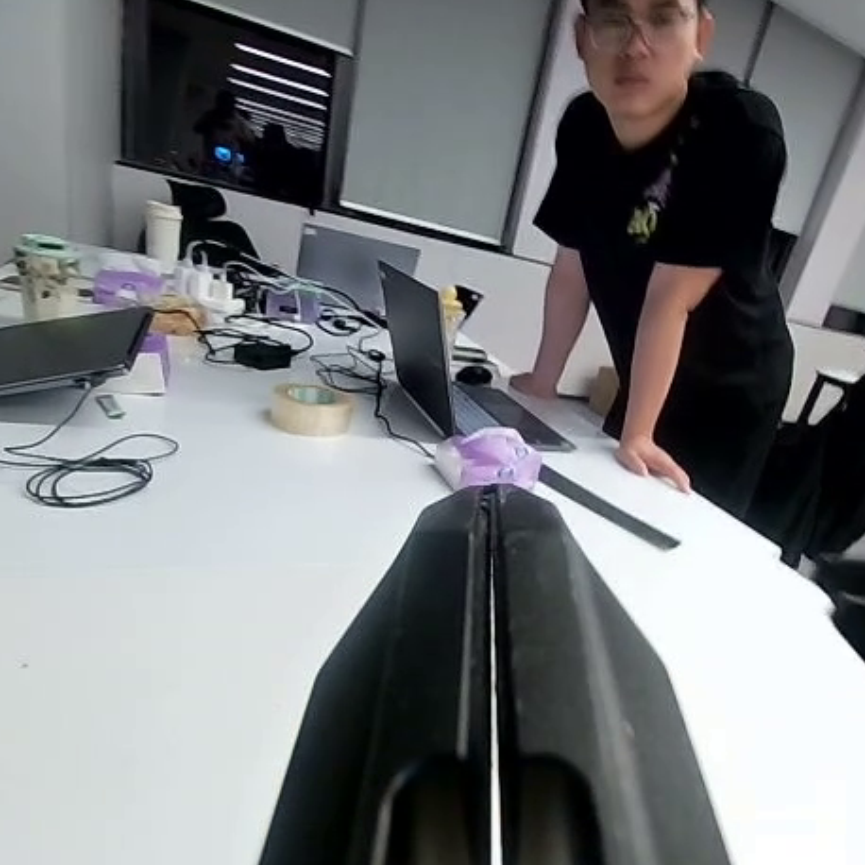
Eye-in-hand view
larger camera distance the laptop at (418,356) or the tape roll ... the laptop
width across the tape roll ... 106 mm
